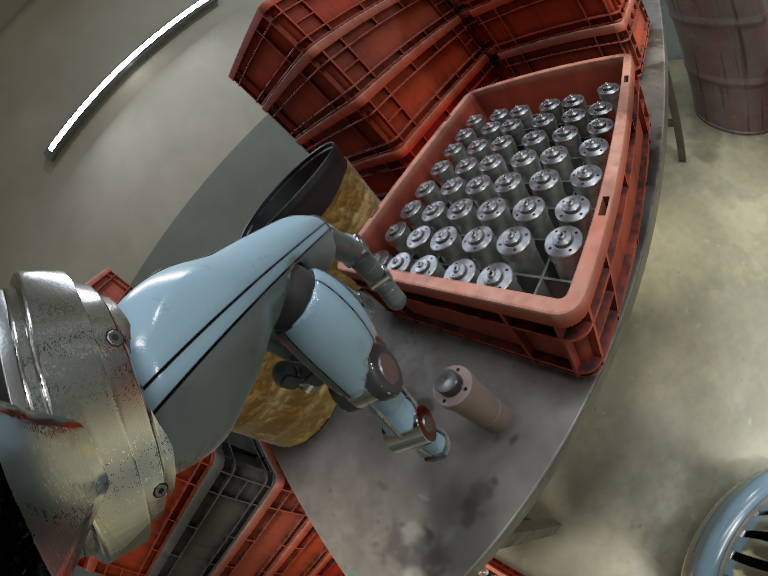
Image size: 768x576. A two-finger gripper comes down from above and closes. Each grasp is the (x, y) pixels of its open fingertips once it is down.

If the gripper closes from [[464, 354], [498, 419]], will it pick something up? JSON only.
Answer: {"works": true}

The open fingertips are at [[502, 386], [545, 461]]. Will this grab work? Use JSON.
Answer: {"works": false, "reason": "misses"}

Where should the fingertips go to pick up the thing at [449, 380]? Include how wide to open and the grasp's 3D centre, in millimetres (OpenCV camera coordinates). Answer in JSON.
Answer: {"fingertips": [[444, 424], [487, 368]], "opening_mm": 54, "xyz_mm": [63, 83, 235]}

